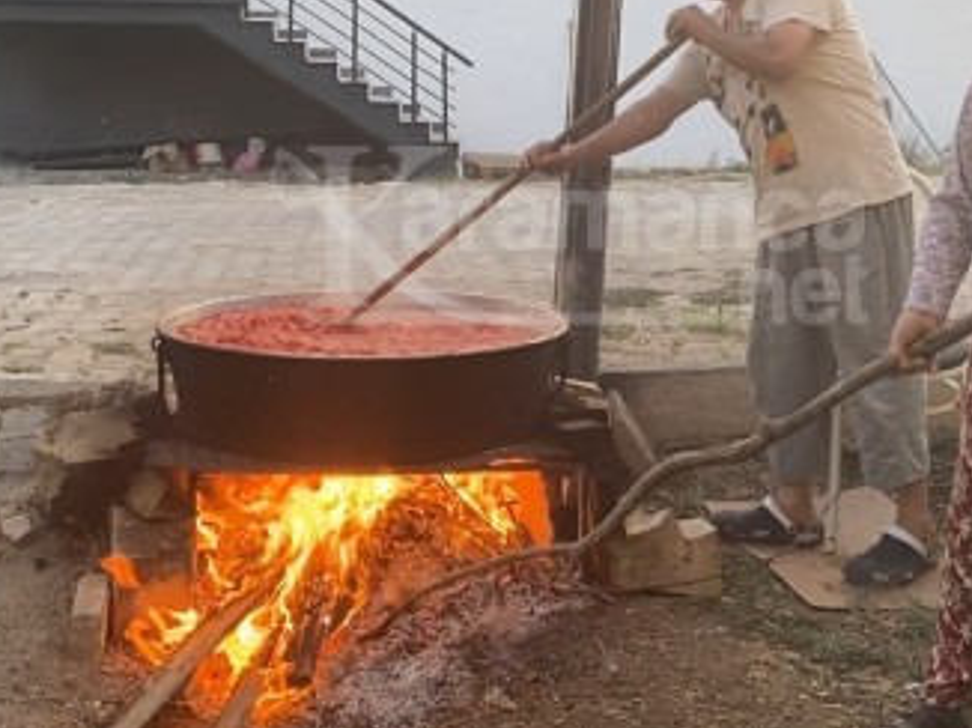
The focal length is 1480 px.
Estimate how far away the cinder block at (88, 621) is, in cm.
371.5
